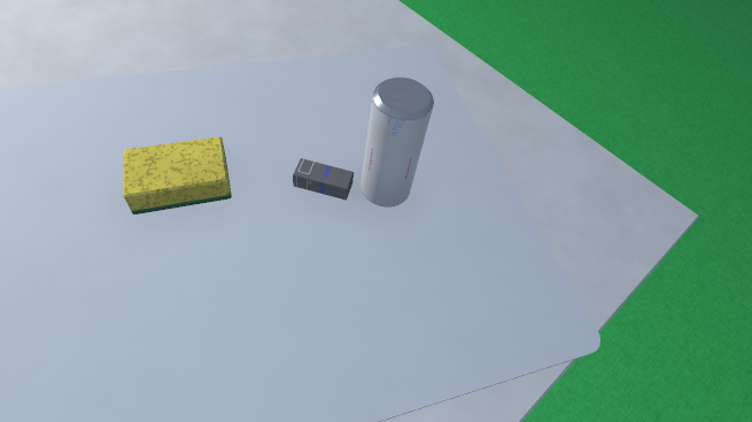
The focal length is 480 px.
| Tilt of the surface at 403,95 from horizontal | 0 deg |
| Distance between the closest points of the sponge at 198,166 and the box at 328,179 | 2.5 in |
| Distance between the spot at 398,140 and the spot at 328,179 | 4.1 in |
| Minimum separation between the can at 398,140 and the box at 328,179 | 0.3 in |
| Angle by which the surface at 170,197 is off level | 89 deg |
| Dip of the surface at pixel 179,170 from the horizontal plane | 0 deg |
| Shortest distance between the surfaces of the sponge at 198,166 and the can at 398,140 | 5.2 in |
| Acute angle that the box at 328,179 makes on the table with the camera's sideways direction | 14 deg |
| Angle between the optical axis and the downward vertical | 35 deg |
